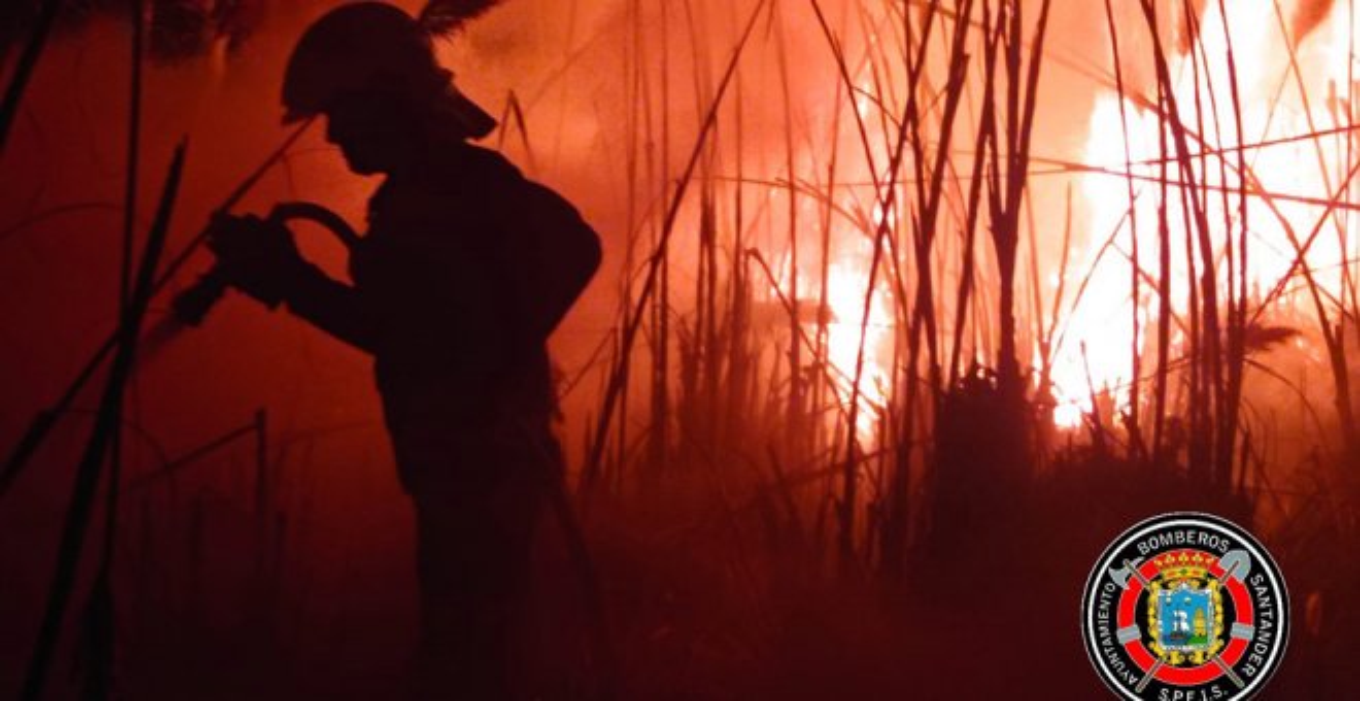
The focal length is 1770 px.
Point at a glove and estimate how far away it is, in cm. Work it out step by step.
Pixel: (256, 256)
Opposite edges: (213, 221), (293, 285)
Size in pixels = √((293 − 213)² + (285 − 221)²) = 102 px
Actual size ≈ 17.9 cm
Distance from the camera = focal length × actual size / size in pixels = 1770 × 17.9 / 102 = 310.6 cm
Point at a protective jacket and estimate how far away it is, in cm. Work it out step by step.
Pixel: (460, 308)
Opposite edges: (439, 485), (477, 147)
Size in pixels = √((477 − 439)² + (485 − 147)²) = 340 px
Actual size ≈ 63.3 cm
Distance from the camera = focal length × actual size / size in pixels = 1770 × 63.3 / 340 = 329.5 cm
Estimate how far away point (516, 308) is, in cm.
330.1
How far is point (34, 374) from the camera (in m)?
4.263
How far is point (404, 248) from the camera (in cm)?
323.8
